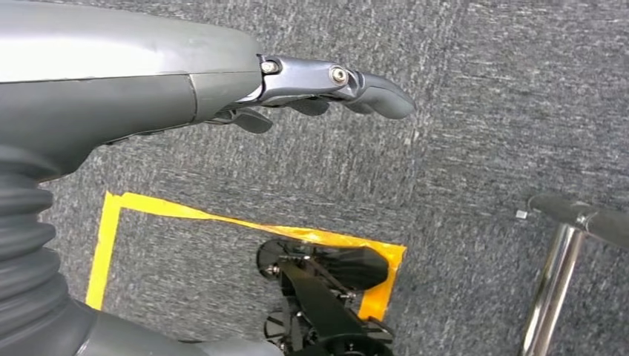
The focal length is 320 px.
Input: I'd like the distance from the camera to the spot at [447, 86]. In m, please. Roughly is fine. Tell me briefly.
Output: 0.34m or so.
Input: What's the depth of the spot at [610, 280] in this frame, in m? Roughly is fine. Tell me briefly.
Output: Approximately 0.35m.
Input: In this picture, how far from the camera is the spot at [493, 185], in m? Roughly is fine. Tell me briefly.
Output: About 0.35m from the camera.
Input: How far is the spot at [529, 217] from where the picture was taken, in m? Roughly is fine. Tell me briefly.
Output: Around 0.35m.
